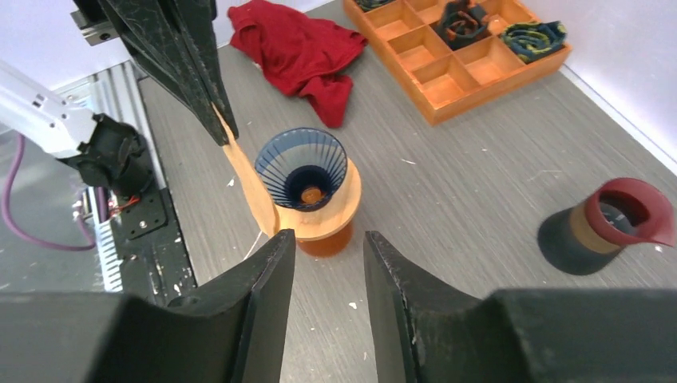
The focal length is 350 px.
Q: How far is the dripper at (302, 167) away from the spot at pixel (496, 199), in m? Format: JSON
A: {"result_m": 0.304}
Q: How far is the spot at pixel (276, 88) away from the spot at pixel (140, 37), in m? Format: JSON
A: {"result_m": 0.502}
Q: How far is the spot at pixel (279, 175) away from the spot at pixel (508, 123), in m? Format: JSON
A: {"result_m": 0.408}
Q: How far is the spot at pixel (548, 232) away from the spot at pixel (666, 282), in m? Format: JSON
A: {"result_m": 0.155}
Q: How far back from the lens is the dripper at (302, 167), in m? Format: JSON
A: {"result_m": 0.406}
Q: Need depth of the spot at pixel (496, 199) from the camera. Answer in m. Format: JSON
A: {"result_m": 0.517}
